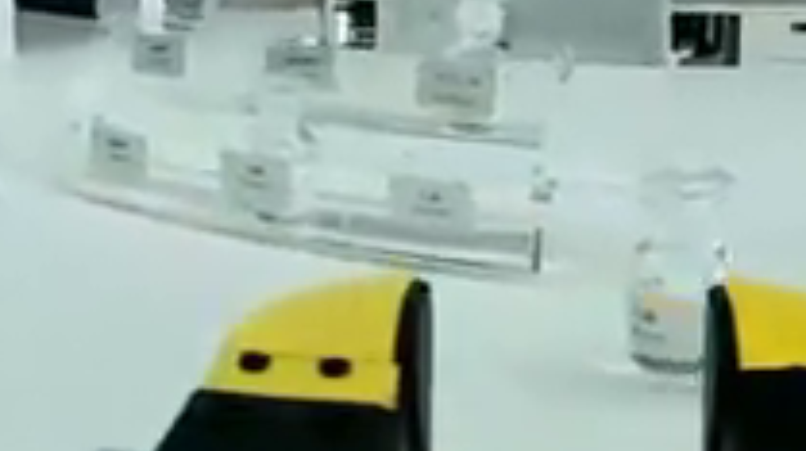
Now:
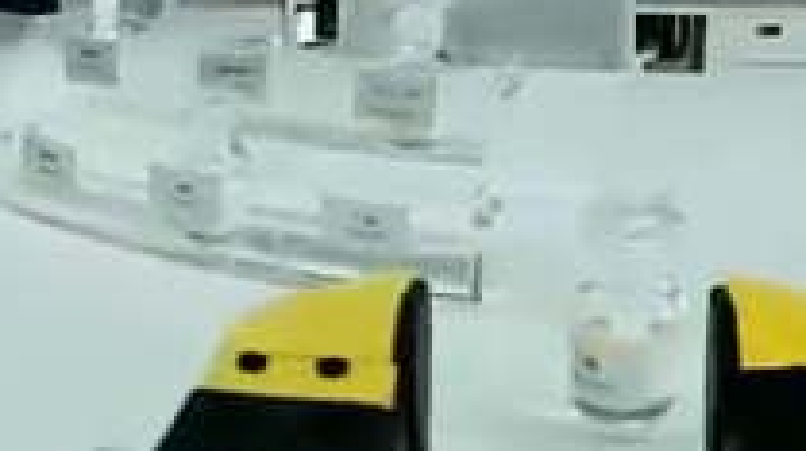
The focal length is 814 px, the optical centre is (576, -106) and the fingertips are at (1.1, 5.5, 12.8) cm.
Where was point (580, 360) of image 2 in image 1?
[639, 316]
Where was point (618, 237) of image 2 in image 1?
[676, 199]
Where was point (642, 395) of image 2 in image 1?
[695, 347]
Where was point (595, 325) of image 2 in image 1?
[653, 284]
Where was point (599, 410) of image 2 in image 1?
[656, 362]
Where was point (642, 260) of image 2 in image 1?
[698, 219]
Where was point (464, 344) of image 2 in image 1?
[523, 313]
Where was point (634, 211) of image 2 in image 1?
[689, 177]
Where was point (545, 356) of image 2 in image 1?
[603, 317]
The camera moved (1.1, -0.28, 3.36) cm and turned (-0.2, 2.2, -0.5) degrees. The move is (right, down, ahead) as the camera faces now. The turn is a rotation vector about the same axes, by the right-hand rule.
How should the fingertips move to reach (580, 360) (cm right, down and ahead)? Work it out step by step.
Same point in image 1: (639, 316)
Lens distortion: too large to triangulate
Estimated depth ≈ 27.0 cm
Right of the camera ≈ 0.1 cm
Down from the camera ≈ 17.6 cm
Offset = (right, down, depth) - fingertips = (0.1, 17.6, 27.0) - (1.1, 5.5, 12.8) = (-1.0, 12.1, 14.2) cm
Between the fingers? no
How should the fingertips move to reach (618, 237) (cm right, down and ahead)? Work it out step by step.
Same point in image 1: (676, 199)
Lens distortion: too large to triangulate
Estimated depth ≈ 28.0 cm
Right of the camera ≈ 1.5 cm
Down from the camera ≈ 12.6 cm
Offset = (right, down, depth) - fingertips = (1.5, 12.6, 28.0) - (1.1, 5.5, 12.8) = (0.4, 7.1, 15.2) cm
Between the fingers? no
